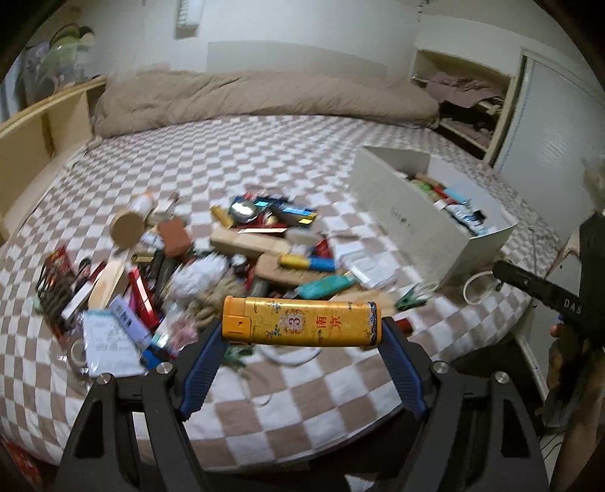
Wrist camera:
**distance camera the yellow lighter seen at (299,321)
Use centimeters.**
About 10.2 cm.

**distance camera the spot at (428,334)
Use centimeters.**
About 26.6 cm.

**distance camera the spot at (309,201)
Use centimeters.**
About 45.4 cm.

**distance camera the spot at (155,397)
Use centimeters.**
About 5.3 cm.

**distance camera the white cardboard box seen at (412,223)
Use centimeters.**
About 34.8 cm.

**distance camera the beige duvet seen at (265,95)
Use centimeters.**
About 87.1 cm.

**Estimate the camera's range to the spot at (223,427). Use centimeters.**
About 17.4 cm.

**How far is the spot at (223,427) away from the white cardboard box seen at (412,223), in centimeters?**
About 38.2 cm.

